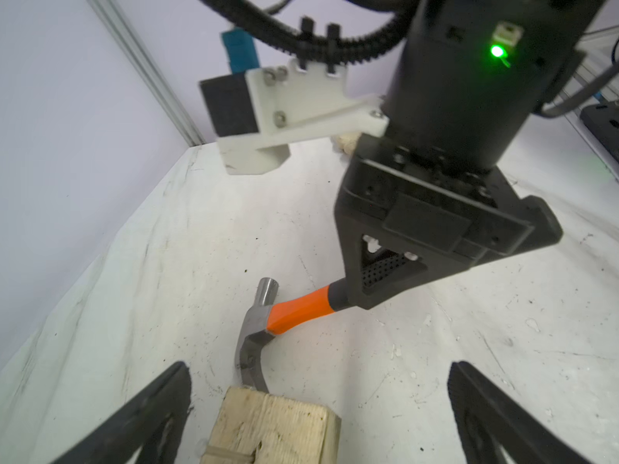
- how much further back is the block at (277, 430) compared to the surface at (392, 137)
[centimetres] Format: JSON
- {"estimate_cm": 6.4}
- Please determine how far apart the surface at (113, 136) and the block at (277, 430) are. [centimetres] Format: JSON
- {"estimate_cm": 60.6}
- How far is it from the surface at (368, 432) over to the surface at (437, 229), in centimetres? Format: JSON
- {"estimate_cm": 16.4}
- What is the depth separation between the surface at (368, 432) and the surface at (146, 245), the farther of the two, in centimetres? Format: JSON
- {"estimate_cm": 26.0}
